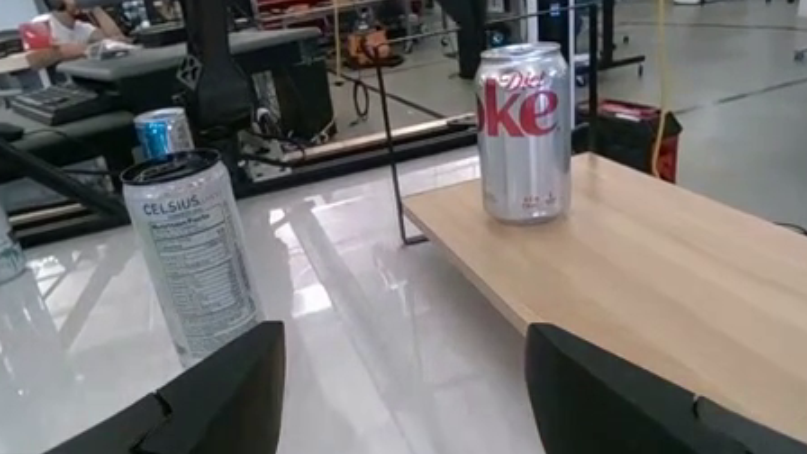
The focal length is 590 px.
Give a pixel on the silver Diet Coke can, and its distance along the optical axis in inches. (521, 127), 16.4 in
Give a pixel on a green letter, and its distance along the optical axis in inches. I'd need a view that shows the green letter, and this one doesn't.
